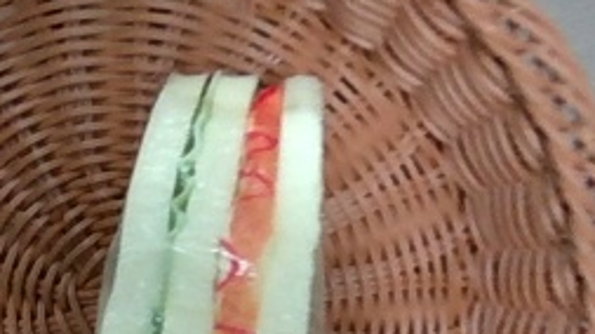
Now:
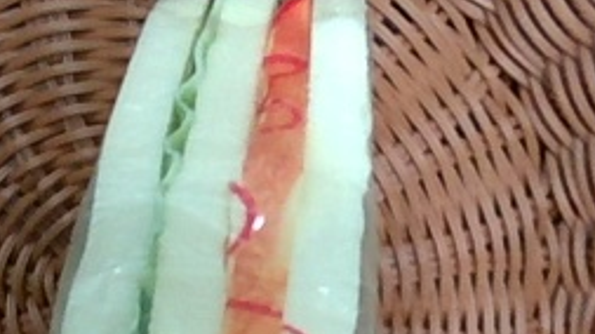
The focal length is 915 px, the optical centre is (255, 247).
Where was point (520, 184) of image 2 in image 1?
[443, 220]
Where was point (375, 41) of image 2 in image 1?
[328, 110]
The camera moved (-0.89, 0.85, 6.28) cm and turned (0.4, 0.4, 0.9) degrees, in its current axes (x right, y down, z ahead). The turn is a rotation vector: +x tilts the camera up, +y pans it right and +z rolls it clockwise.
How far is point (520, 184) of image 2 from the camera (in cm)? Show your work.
Match in image 1: (443, 220)
Lens distortion: small
Without the rotation = (443, 220) rotated by (-0.4, -0.4, -0.9) degrees = (436, 224)
Parallax in x = 436 - 520 = -84 px
Pixels from centre = 436 - 255 = 181 px
Depth = (focal length · move right - pixels from centre · move ahead) / parallax = (915 · (-0.89) - 181 · 6.28) / (-84) = (-814.35 - 1136.68) / (-84) = -1951.03 / (-84) = 23.2 cm
